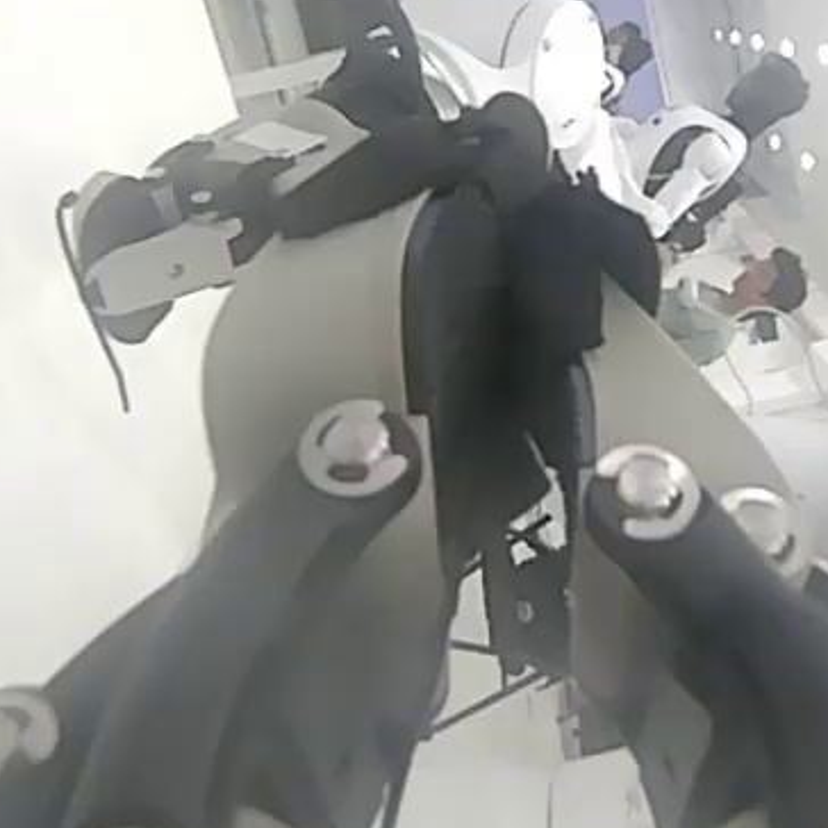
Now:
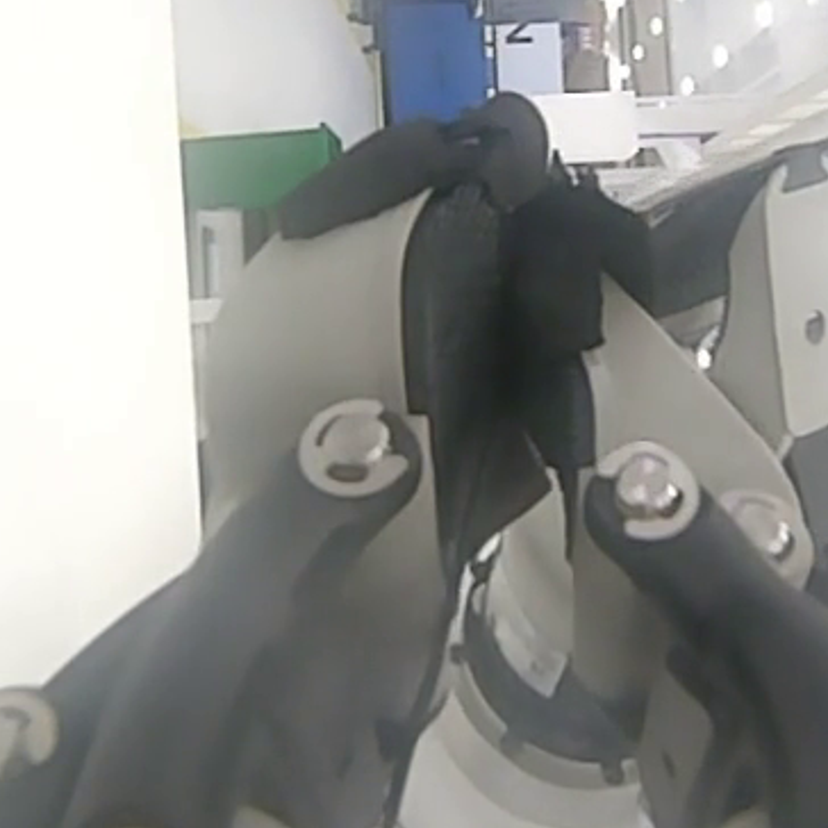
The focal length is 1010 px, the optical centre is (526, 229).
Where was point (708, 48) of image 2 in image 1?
out of view
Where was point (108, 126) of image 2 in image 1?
out of view
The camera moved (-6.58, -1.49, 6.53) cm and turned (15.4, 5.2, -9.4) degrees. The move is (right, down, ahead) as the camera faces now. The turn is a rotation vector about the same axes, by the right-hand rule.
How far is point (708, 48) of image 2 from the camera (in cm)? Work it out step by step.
Same point in image 1: out of view, so can't triangulate
Depth ≈ 664.1 cm
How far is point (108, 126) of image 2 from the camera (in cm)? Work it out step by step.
Same point in image 1: out of view, so can't triangulate
Depth ≈ 66.2 cm
